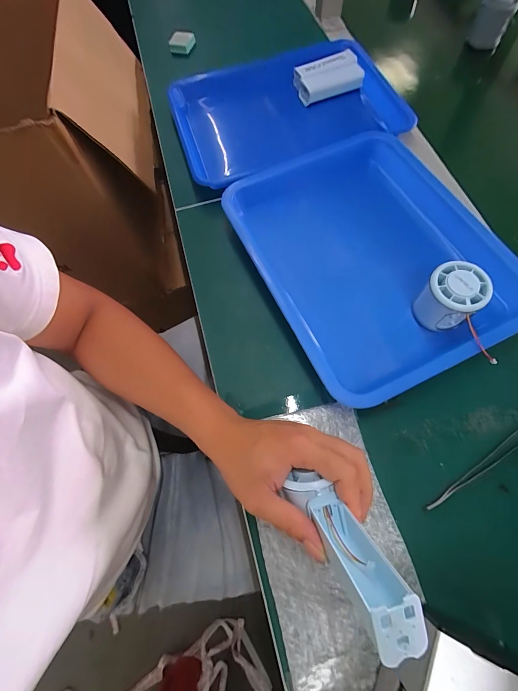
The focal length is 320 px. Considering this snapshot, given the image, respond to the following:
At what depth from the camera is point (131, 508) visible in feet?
1.04

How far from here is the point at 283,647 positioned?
267mm

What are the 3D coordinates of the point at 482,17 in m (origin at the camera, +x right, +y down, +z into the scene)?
(0.377, -0.555, 0.542)

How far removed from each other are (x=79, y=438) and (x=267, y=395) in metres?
0.19

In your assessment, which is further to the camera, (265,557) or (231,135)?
(231,135)

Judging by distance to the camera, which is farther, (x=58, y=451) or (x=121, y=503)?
(x=121, y=503)

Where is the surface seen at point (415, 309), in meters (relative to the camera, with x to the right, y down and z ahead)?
(0.180, -0.042, 0.367)

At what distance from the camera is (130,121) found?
537mm

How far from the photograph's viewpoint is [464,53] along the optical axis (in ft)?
1.92

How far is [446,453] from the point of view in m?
0.32

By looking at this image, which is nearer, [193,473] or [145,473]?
[145,473]

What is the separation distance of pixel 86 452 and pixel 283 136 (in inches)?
25.43

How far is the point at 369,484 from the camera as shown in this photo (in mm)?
263

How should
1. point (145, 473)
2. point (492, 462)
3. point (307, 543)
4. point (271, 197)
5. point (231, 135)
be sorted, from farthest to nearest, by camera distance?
point (231, 135)
point (271, 197)
point (145, 473)
point (492, 462)
point (307, 543)

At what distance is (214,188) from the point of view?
45.3 centimetres

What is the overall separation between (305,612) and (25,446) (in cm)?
26.4

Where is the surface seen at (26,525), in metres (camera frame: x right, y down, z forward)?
(-0.174, 0.135, 0.240)

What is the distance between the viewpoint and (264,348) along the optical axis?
37.5 cm

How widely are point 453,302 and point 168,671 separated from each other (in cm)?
108.7

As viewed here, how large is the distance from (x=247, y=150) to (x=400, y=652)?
2.800 feet

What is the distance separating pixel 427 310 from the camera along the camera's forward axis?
0.34 metres

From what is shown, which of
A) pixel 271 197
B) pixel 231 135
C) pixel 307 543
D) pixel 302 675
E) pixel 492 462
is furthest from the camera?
pixel 231 135

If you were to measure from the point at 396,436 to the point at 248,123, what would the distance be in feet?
2.20
